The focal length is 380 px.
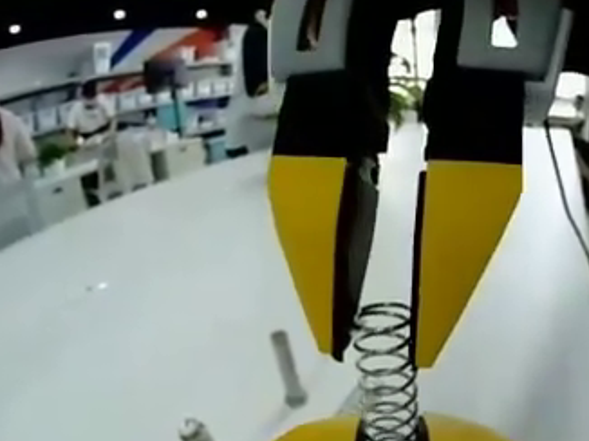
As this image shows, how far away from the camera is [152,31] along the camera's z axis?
14.403 feet

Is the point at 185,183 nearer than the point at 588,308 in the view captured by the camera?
No

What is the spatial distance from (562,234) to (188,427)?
0.500 meters

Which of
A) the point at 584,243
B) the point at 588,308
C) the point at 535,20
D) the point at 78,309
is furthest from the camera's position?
the point at 78,309

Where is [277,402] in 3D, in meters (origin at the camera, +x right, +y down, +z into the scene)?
(-0.018, 0.129, 0.255)

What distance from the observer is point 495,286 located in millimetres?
343

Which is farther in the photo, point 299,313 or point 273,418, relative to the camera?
point 299,313

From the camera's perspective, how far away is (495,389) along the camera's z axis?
21.8 cm

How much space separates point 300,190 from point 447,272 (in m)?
0.039

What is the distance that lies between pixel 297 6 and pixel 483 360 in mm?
266

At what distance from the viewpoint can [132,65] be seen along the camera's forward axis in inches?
170.92

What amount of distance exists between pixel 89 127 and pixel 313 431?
12.633 feet

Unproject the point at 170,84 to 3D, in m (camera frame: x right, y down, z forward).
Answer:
(-1.550, -1.584, 4.213)

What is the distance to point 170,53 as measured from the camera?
15.004ft

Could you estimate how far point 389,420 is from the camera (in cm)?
9.3

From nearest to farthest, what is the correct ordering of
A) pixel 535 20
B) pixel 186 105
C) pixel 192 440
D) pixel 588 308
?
pixel 535 20 → pixel 192 440 → pixel 588 308 → pixel 186 105

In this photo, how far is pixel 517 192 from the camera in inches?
2.72

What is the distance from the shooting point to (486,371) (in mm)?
237

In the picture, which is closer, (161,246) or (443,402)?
(443,402)

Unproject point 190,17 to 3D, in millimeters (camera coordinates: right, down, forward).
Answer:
(-1578, -2702, 4584)

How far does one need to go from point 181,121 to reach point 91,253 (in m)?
4.032

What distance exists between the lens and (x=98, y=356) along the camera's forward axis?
34.0 cm

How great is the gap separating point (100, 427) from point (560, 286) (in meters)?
0.447
